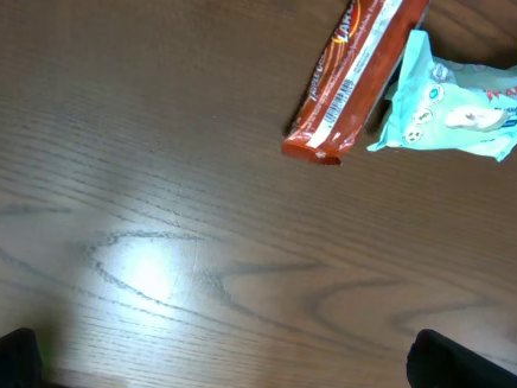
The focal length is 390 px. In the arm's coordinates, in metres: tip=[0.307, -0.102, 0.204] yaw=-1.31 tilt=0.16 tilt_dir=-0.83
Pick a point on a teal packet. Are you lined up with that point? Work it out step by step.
Teal packet: pixel (464, 105)
Going straight down, the gripper lands at: (181, 153)
Offset right in the image ≈ 0.189 m
Offset up in the image ≈ 0.042 m
Image right, in the arm's axes = (cos(yaw), sin(yaw)) = (cos(-1.31), sin(-1.31)) = (0.258, -0.966)
Image up, in the arm's axes = (-sin(yaw), cos(yaw)) = (0.966, 0.258)
Move = offset right × image right + offset up × image up = 0.189 × (0.258, -0.966) + 0.042 × (0.966, 0.258) = (0.089, -0.172) m
New position = tip + move = (0.307, -0.102) + (0.089, -0.172) = (0.396, -0.274) m
Length of the move = √(0.089² + (-0.172)²) = 0.194 m
Lined up (within 0.02 m)? 0.194 ≥ 0.02, so no
